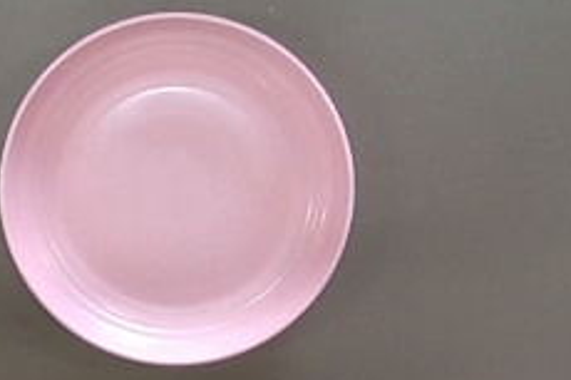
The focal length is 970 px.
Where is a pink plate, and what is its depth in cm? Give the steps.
Position in the image: (177, 187)
Opposite edges: (51, 314), (302, 63)
Size in pixels = √((302 − 51)² + (314 − 63)²) = 355 px
Real size ≈ 19.7 cm
Distance from the camera = focal length × real size ÷ size in pixels = 970 × 19.7 ÷ 355 = 53.8 cm
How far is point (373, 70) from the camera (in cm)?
54.6
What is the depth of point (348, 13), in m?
0.539
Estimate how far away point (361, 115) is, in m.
0.552
